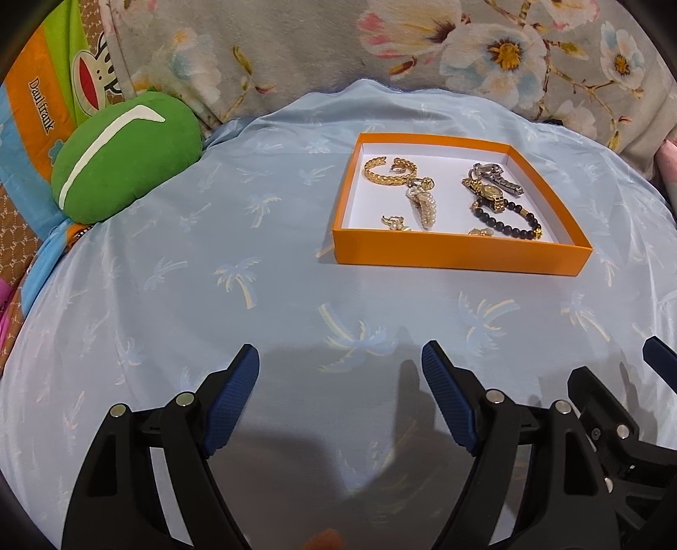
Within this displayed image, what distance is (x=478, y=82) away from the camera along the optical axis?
324 mm

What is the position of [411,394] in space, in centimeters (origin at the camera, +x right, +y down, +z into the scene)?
(3.7, 6.0, 11.8)

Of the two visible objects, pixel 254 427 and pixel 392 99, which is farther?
pixel 392 99

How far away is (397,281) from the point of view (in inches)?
6.68

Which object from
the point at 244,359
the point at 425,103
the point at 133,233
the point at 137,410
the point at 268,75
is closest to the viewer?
the point at 244,359

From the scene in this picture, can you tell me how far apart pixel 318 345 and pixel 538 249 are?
0.160 meters

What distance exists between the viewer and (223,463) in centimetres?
9.7

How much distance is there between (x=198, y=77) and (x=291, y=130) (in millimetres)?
259

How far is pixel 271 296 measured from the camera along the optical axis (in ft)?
0.564

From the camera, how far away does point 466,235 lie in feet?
0.486

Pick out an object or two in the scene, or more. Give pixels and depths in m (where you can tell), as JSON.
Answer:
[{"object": "orange tray", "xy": [459, 254], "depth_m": 0.160}, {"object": "green plush cushion", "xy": [123, 159]}, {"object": "palm-print blue sheet", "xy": [212, 275], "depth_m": 0.192}]

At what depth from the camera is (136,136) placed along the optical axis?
1.061ft

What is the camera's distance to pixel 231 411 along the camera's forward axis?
0.245 ft

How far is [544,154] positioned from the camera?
265 millimetres

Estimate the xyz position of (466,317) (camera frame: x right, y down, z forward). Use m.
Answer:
(0.078, 0.026, 0.144)

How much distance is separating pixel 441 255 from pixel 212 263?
0.589 ft

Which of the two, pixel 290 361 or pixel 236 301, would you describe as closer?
pixel 290 361

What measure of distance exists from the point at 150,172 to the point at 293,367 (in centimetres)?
44.7
